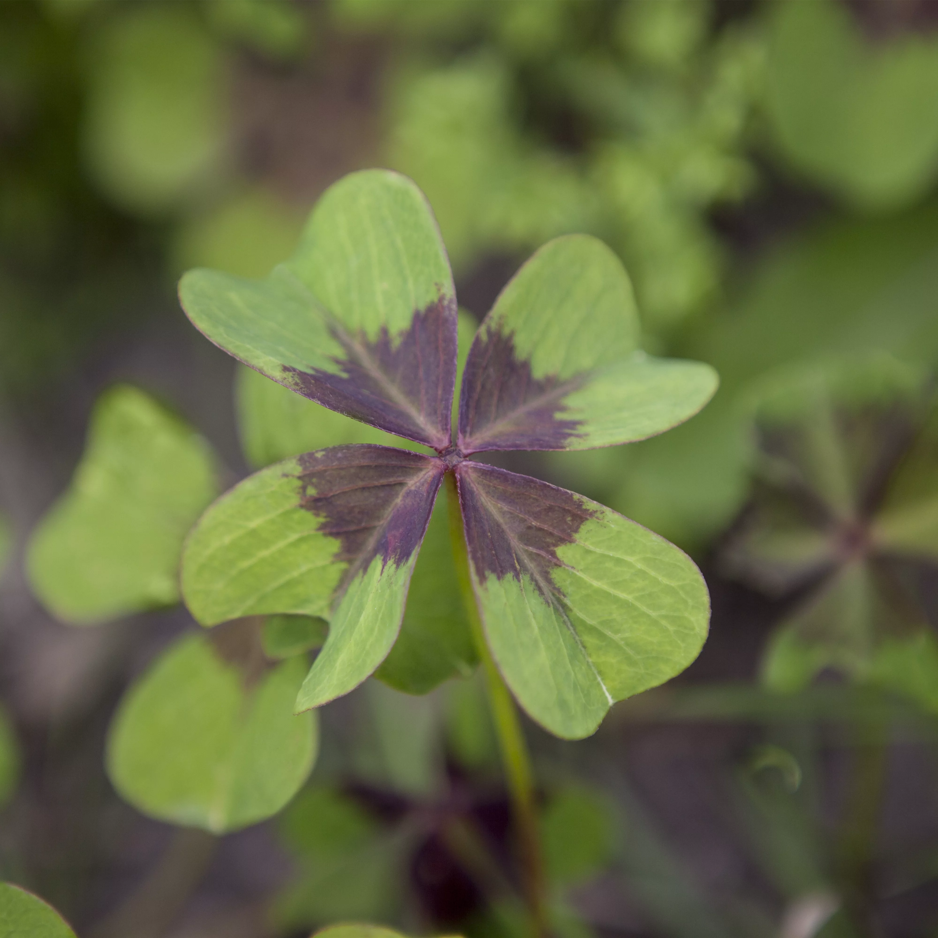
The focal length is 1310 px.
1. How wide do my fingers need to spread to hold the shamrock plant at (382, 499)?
2.5 in
